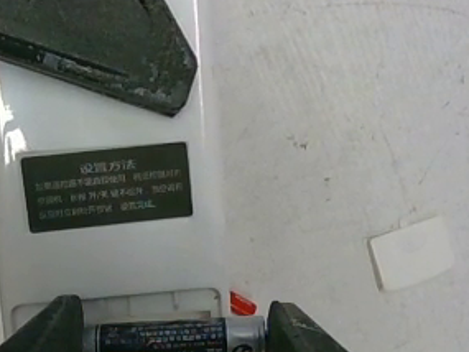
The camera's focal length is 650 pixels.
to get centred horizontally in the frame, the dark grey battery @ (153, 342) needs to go right.
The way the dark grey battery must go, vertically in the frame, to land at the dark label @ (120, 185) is up.
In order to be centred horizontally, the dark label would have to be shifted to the right.
